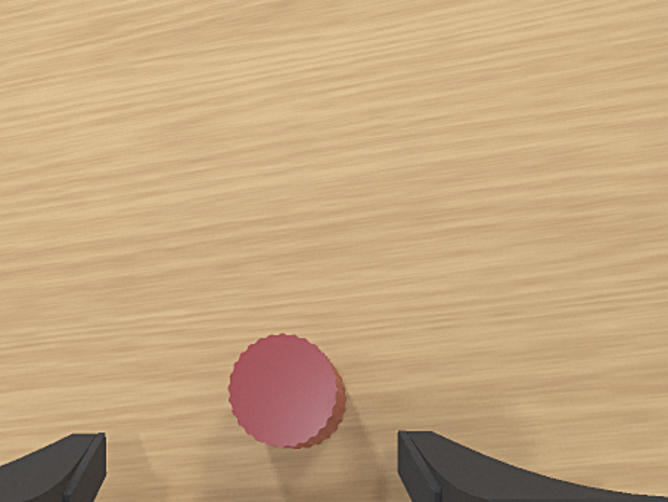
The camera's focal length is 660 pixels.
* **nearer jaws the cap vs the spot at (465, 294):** The cap
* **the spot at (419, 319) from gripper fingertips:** 5.5 centimeters
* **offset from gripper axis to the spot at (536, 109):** 8.0 centimeters to the right, 8.5 centimeters up
